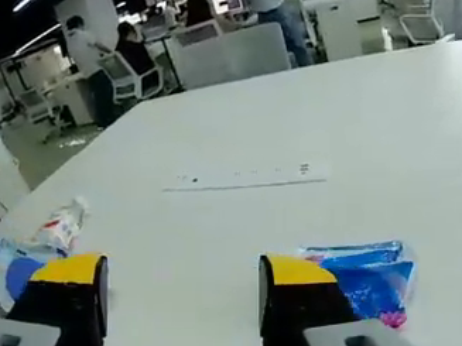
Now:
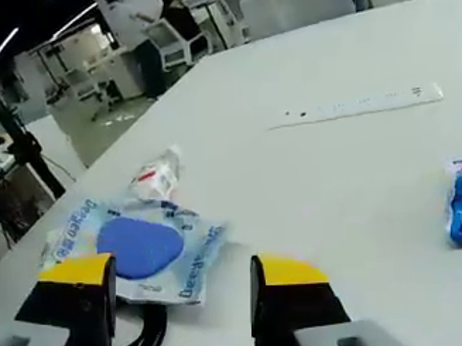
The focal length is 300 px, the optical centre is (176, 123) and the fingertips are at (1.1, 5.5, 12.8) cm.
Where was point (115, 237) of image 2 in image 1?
[18, 273]
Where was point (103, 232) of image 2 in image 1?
[12, 267]
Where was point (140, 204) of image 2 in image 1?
[42, 248]
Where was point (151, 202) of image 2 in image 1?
[50, 248]
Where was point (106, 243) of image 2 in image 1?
[12, 278]
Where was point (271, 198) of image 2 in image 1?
[146, 257]
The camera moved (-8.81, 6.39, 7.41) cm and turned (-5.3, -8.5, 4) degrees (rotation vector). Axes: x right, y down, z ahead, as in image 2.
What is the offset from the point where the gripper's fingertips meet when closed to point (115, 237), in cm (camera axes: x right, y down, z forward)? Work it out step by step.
In image 1: (18, 273)
Lens distortion: too large to triangulate
Depth by eye ≈ 32.9 cm
Right of the camera ≈ -7.2 cm
Down from the camera ≈ 13.5 cm
From the fingertips = (right, down, depth) - fingertips = (-7.2, 13.5, 32.9) - (1.1, 5.5, 12.8) = (-8.3, 8.0, 20.1) cm
Would closing now pinch that exact spot? no
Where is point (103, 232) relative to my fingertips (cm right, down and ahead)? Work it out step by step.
In image 1: (12, 267)
Lens distortion: too large to triangulate
Depth by eye ≈ 34.3 cm
Right of the camera ≈ -8.9 cm
Down from the camera ≈ 13.3 cm
From the fingertips = (right, down, depth) - fingertips = (-8.9, 13.3, 34.3) - (1.1, 5.5, 12.8) = (-10.0, 7.8, 21.5) cm
Would closing now pinch that exact spot? no
